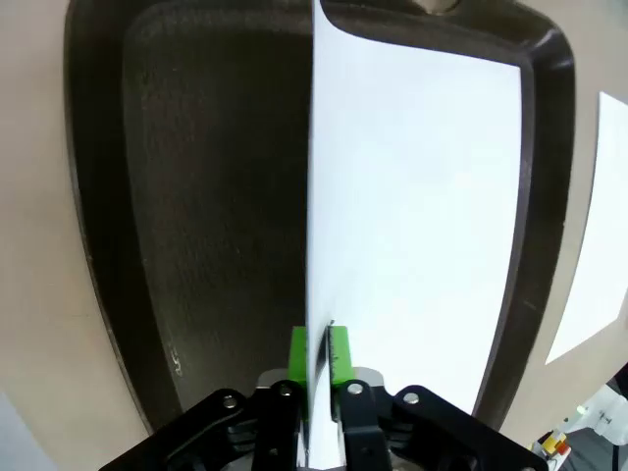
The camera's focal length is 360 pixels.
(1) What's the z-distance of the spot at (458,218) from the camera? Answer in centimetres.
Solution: 20.7 cm from the camera.
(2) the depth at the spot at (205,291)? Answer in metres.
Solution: Estimated at 0.172 m.
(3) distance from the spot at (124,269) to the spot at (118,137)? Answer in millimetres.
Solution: Around 60 mm, point to point.
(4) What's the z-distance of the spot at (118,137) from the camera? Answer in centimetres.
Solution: Looks like 13.4 cm.
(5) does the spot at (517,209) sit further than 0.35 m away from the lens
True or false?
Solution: False.
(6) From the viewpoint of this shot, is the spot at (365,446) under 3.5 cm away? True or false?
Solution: False.
